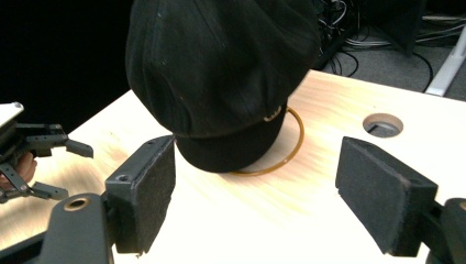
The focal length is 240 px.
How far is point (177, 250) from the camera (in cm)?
29.6
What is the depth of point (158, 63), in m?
0.21
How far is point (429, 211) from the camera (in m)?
0.07
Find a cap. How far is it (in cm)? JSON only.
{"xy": [220, 70], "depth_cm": 20.1}
